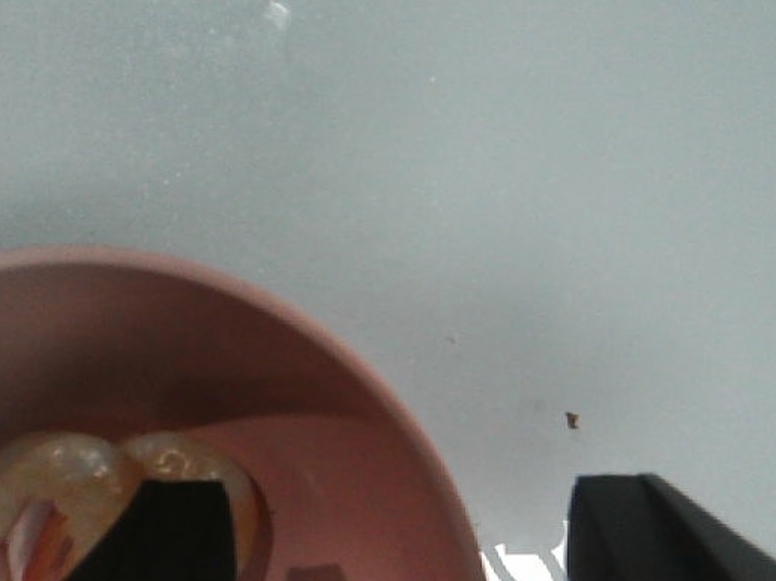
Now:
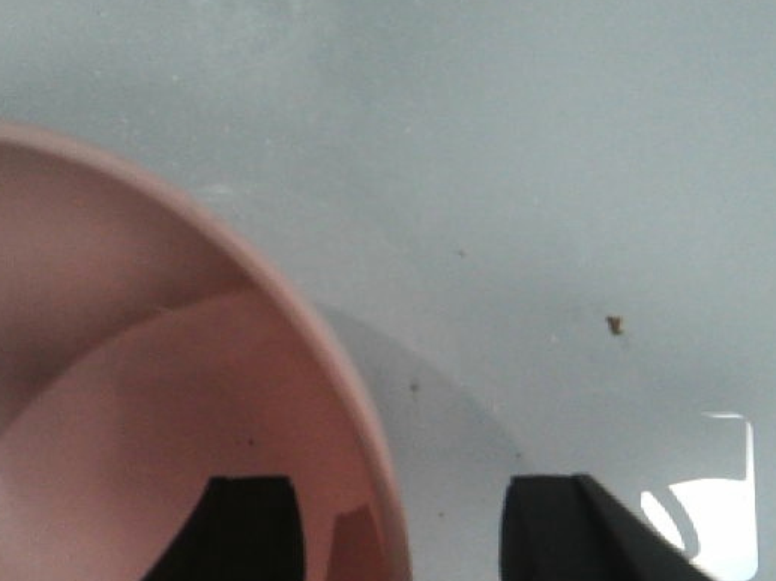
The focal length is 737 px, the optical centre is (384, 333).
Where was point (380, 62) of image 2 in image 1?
[399, 160]
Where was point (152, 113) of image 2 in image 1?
[186, 164]
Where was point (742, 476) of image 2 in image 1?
hidden
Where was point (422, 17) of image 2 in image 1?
[440, 130]
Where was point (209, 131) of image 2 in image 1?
[236, 189]
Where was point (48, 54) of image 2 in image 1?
[96, 94]
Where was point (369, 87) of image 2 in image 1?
[387, 179]
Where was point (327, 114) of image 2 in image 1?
[346, 195]
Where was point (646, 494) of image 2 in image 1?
hidden
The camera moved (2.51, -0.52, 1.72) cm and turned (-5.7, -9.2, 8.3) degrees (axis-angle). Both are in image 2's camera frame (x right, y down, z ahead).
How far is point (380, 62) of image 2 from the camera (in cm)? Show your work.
Match in image 1: (399, 160)
Lens distortion: small
Corrected for the turn = (399, 160) rotated by (5.7, 9.2, -8.3) degrees = (489, 68)
Shift in x = 489 - 380 = 109 px
Pixels from centre = 489 - 384 = 105 px
Depth = (focal length * move right - pixels from centre * move ahead) / shift = (737 * 2.51 - 105 * 1.72) / 109 = (1849.87 - 180.6) / 109 = 1669.27 / 109 = 15.3 cm
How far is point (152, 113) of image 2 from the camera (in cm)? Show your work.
Match in image 1: (186, 164)
Lens distortion: small
Corrected for the turn = (186, 164) rotated by (5.7, 9.2, -8.3) degrees = (278, 114)
Shift in x = 278 - 152 = 126 px
Pixels from centre = 278 - 384 = -106 px
Depth = (focal length * move right - pixels from centre * move ahead) / shift = (737 * 2.51 - (-106) * 1.72) / 126 = (1849.87 - (-182.32)) / 126 = 2032.19 / 126 = 16.1 cm
